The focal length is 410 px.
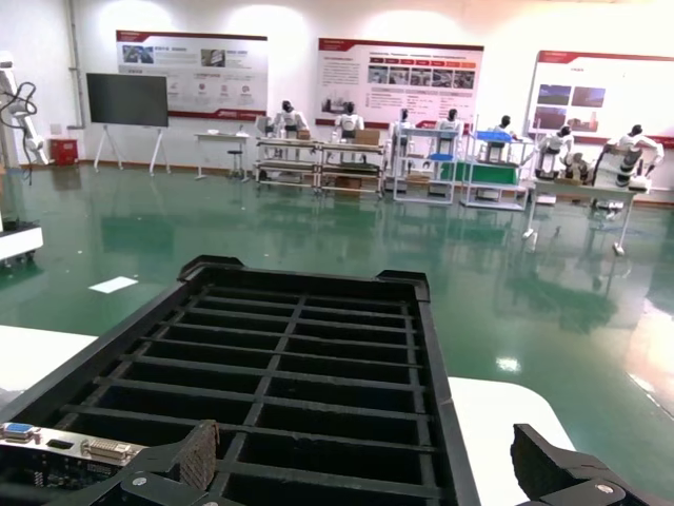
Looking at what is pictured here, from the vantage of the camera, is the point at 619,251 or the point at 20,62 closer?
the point at 619,251

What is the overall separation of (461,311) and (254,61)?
662.0cm

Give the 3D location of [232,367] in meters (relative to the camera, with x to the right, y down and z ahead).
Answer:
(-0.104, 0.108, 0.401)

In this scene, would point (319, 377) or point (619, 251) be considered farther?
point (619, 251)

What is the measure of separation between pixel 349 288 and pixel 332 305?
35mm

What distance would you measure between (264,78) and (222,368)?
8.025m

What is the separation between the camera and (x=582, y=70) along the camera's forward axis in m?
7.417

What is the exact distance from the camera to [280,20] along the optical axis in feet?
24.441

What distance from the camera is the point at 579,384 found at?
1947 millimetres

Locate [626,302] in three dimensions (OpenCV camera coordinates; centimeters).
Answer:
(214.9, 34.6, 306.3)

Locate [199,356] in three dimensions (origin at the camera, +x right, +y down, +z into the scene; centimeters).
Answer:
(-14.7, 10.6, 43.3)

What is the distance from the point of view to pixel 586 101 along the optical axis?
7.547 metres

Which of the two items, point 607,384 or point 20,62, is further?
point 20,62

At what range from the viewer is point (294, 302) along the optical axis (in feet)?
1.878

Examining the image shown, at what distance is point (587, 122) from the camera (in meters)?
7.627

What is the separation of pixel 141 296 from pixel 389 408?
2.496m

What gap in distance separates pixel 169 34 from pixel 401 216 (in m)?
5.578

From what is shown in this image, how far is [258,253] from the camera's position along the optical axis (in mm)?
3552

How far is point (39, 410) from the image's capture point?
12.11 inches

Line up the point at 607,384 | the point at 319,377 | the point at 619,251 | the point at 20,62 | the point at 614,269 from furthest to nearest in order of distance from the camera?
the point at 20,62
the point at 619,251
the point at 614,269
the point at 607,384
the point at 319,377

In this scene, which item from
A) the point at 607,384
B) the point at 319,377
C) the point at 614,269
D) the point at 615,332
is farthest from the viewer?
the point at 614,269

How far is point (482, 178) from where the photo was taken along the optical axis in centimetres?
677.5

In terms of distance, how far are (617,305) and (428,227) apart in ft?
7.915
